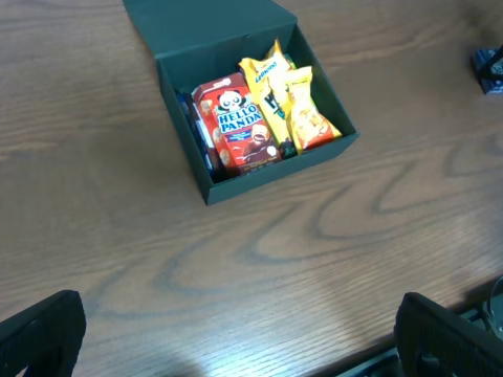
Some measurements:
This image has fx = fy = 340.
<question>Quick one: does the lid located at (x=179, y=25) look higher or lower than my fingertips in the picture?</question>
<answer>In the picture, the lid located at (x=179, y=25) appears higher than the fingertips.</answer>
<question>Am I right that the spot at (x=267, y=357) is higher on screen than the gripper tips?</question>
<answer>No.</answer>
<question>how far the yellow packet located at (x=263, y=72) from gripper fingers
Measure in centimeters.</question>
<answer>Something like 40.3 cm.</answer>
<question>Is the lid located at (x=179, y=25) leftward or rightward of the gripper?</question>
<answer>The lid located at (x=179, y=25)? left.</answer>
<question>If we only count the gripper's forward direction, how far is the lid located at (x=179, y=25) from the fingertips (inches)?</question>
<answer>About 16.9 in, forward only.</answer>
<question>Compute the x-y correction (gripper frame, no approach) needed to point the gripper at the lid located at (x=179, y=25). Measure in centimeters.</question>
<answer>Shift 7.7 cm to the left and 6.9 cm up.</answer>
